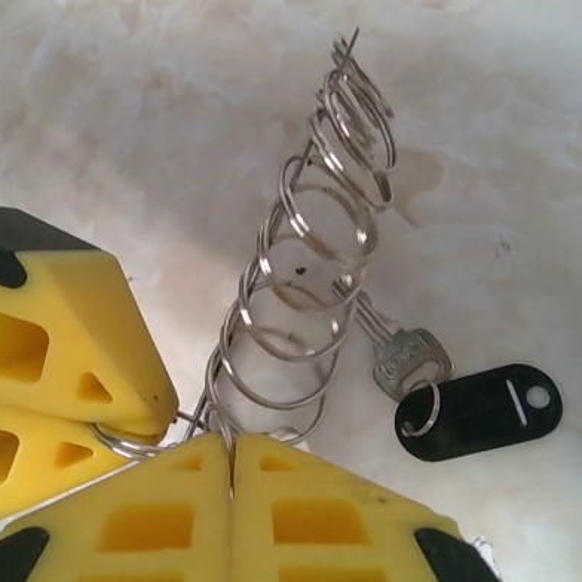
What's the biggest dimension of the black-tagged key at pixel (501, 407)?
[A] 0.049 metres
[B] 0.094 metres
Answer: [A] 0.049 metres
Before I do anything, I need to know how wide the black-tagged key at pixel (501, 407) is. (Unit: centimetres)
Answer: 2.1 centimetres
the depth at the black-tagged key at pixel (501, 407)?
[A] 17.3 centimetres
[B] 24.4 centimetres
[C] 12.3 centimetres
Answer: [A] 17.3 centimetres
